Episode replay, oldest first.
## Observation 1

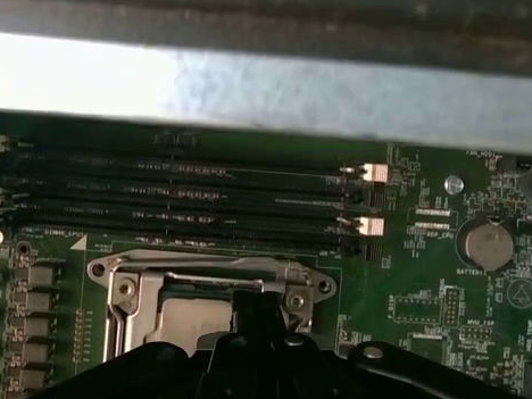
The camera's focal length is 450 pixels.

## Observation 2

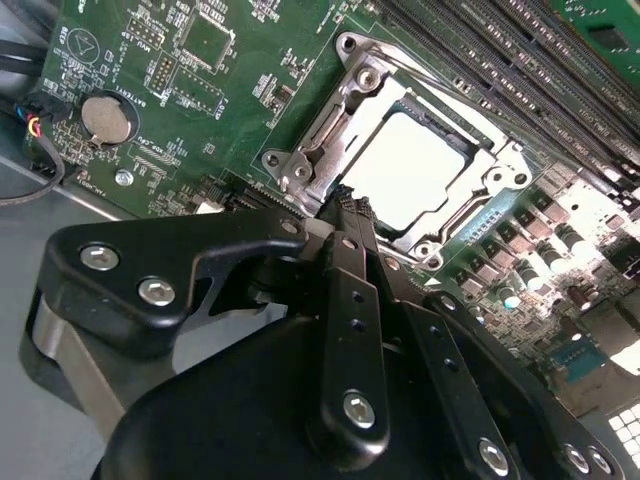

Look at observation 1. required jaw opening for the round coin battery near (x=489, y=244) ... 2.4 cm.
